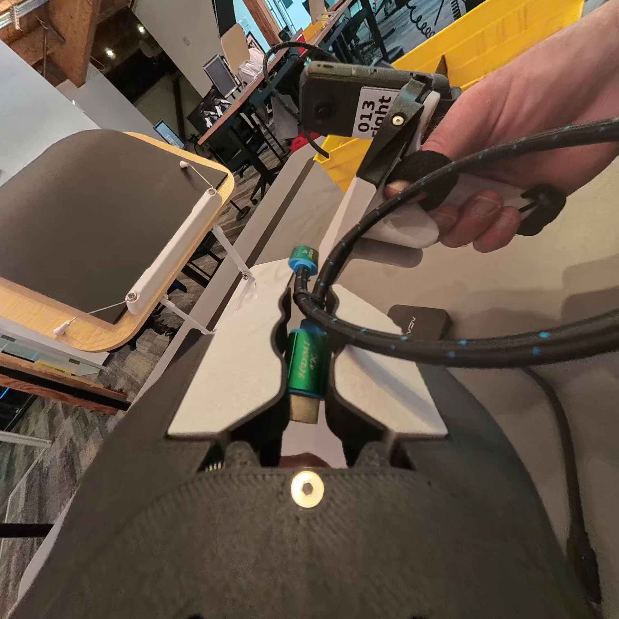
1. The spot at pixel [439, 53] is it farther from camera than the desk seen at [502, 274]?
yes
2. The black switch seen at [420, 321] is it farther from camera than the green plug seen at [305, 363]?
yes
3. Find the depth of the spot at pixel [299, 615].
about 3.6 cm
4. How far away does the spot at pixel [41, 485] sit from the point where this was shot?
about 248.3 cm
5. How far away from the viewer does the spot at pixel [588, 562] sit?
about 13.2 cm
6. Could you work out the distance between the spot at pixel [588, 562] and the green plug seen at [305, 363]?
about 18.0 cm
